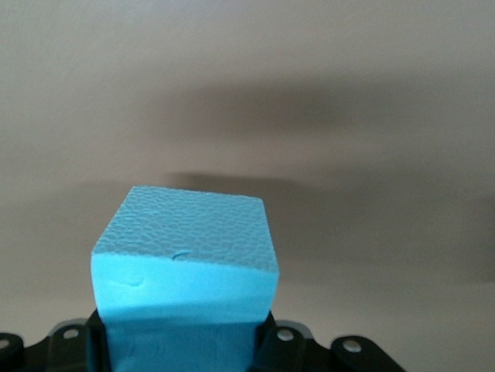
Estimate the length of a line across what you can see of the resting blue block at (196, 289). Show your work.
Physical size ≈ 6.0 cm
Edge pixels: (93, 289), (275, 290)
Apparent size = √((275 - 93)² + (290 - 289)²) = 182 px
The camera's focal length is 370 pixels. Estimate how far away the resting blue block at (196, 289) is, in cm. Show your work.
Distance = focal length × physical size / apparent size = 370 × 6.0 / 182 = 12.2 cm
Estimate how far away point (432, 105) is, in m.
0.203
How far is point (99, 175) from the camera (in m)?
0.224
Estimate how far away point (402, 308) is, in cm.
24.9
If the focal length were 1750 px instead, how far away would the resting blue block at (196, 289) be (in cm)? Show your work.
Distance = focal length × physical size / apparent size = 1750 × 6.0 / 182 = 57.7 cm
